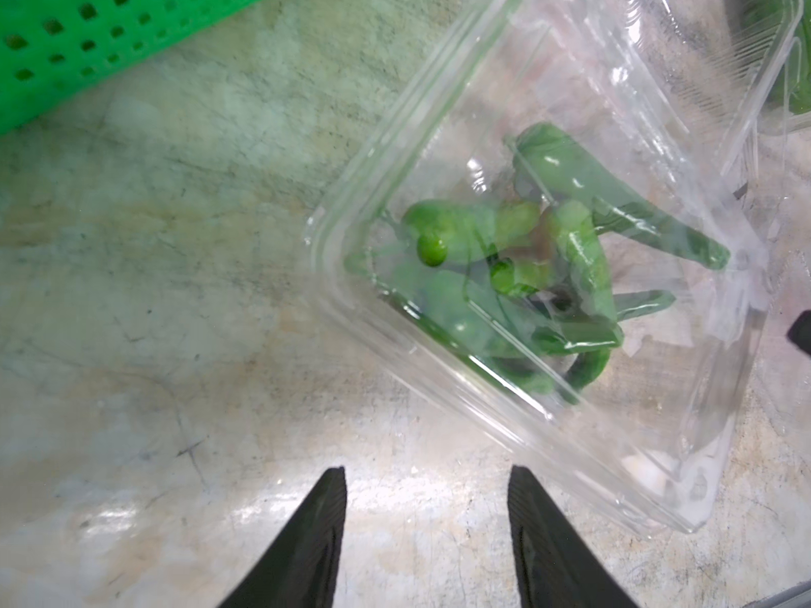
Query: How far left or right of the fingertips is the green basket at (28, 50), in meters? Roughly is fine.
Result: Approximately 0.10 m to the left.
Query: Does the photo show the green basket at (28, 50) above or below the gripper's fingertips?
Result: The green basket at (28, 50) appears above the gripper's fingertips in the photo.
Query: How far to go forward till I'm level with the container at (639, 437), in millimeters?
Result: 96 mm along the approach axis.
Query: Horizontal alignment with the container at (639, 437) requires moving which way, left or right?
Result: Looks like right.
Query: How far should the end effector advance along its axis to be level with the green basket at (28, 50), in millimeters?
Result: Looks like 36 mm.
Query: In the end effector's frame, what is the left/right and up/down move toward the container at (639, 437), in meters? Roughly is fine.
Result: Move the gripper 0.14 m to the right and 0.09 m down.
